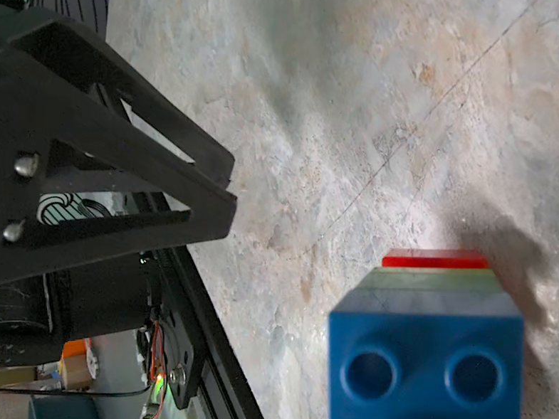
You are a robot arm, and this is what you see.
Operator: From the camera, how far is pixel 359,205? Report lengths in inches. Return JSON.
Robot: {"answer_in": 7.5}
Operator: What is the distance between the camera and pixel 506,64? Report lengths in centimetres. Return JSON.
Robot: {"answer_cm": 12.7}
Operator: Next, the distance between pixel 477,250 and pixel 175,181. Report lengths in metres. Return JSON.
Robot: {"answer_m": 0.110}
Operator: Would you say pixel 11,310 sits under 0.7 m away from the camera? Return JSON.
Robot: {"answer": true}
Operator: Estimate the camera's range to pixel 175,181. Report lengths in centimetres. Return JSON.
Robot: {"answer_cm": 19.0}
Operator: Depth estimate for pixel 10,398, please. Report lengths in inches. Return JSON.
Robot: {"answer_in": 31.3}
